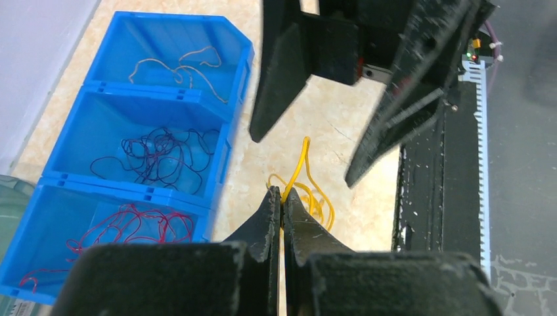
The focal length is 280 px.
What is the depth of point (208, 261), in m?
0.03
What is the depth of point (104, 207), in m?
0.49
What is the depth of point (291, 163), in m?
0.49
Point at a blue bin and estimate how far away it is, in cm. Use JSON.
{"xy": [152, 37], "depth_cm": 52.9}
